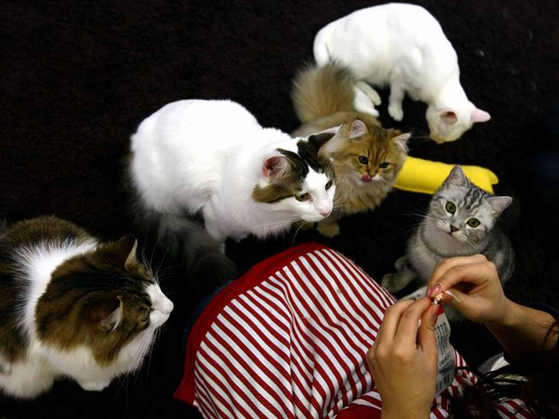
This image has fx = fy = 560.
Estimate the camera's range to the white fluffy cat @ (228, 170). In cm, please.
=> 93.3 cm.
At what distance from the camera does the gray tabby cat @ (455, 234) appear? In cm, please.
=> About 91.6 cm from the camera.
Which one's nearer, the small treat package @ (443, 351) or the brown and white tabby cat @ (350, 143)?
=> Closer: the small treat package
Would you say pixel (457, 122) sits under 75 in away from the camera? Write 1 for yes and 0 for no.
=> 1
